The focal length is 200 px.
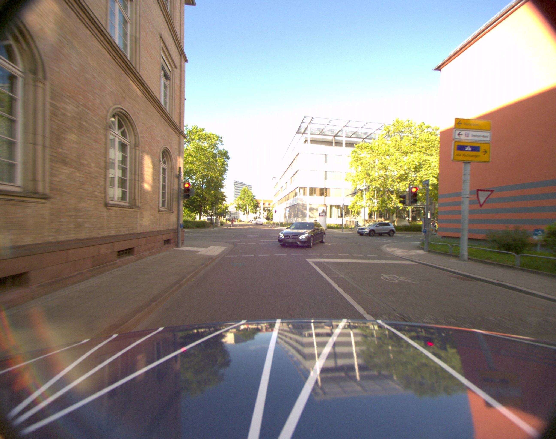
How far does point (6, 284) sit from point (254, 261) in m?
5.88

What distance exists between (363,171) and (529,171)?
20458 mm

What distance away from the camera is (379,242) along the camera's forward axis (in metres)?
15.2

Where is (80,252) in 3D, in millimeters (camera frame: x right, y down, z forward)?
(-4335, 664, 4255)

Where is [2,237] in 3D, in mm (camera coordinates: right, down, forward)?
(-4230, 247, 2988)

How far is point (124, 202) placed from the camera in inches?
244

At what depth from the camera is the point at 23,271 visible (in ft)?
10.4

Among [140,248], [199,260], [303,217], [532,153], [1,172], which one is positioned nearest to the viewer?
[1,172]

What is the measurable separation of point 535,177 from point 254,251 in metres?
13.6

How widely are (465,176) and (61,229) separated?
1769cm

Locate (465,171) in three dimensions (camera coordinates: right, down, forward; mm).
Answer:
(11256, -3048, 11769)

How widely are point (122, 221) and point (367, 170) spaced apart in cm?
2916

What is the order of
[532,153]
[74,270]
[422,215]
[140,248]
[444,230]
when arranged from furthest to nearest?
[422,215]
[444,230]
[532,153]
[140,248]
[74,270]

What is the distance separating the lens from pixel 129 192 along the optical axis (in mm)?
6255

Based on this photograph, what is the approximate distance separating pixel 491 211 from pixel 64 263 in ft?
56.0

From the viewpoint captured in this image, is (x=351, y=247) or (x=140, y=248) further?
(x=351, y=247)

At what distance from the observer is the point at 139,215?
6707 mm

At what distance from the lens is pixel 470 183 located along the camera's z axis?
1150cm

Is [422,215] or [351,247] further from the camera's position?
[422,215]

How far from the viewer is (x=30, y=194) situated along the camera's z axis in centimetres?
336

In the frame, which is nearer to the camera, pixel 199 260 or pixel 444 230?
pixel 199 260

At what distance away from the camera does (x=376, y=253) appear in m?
10.1

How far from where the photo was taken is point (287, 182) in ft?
185
